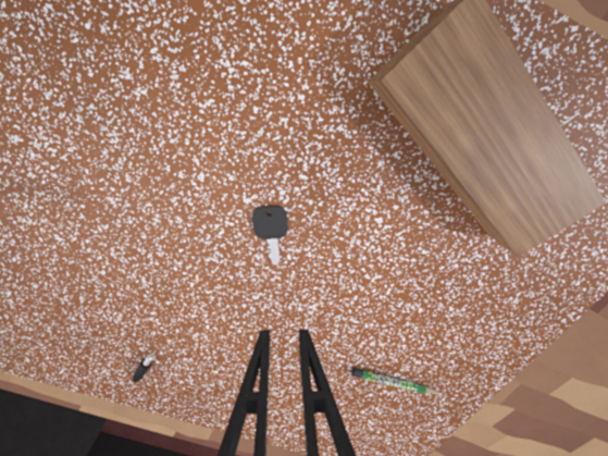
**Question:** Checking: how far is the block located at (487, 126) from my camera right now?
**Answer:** 158 millimeters

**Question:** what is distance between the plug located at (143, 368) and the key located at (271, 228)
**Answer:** 178 millimeters

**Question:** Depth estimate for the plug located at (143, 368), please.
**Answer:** 250 millimeters

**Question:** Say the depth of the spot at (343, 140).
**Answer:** 184 millimeters

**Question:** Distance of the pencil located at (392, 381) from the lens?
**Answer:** 271 millimeters

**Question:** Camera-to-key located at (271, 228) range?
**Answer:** 204 millimeters

